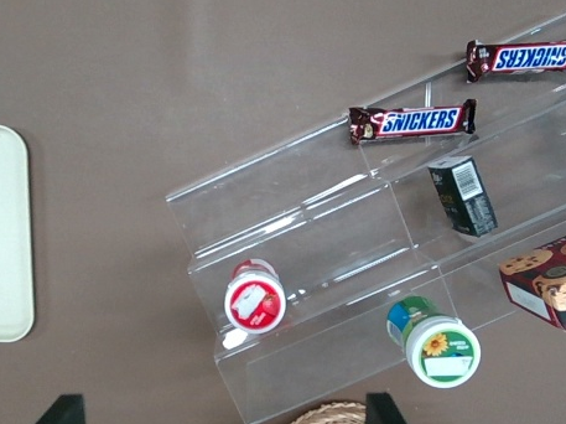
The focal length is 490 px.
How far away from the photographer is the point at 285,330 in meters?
0.561

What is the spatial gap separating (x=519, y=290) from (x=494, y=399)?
0.270 metres

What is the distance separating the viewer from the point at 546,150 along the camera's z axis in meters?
0.587

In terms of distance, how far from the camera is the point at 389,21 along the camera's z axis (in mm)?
565

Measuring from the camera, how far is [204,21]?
0.556 metres

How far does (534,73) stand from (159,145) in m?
0.431

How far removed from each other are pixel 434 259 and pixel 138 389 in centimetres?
39.1

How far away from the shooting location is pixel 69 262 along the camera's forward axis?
0.575 metres

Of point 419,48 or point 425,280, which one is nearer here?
point 425,280

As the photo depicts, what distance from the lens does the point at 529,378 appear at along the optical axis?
2.007ft

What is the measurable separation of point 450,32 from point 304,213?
0.854 feet

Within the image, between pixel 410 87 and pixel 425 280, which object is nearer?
pixel 425 280

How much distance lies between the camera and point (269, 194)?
0.573 metres

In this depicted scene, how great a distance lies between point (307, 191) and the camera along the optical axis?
0.576 metres

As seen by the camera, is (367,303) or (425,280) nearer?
(425,280)

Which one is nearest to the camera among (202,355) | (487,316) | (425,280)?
(425,280)

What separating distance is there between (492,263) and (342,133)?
0.213 m

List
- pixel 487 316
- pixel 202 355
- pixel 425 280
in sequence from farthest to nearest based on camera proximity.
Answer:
pixel 202 355, pixel 487 316, pixel 425 280

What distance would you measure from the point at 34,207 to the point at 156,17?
10.25 inches

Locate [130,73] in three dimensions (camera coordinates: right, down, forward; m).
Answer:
(-0.173, -0.157, 0.558)

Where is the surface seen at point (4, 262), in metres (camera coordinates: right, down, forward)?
(-0.331, 0.060, 0.572)

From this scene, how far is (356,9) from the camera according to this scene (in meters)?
0.562

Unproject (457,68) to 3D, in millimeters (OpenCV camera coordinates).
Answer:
(197, -162, 574)
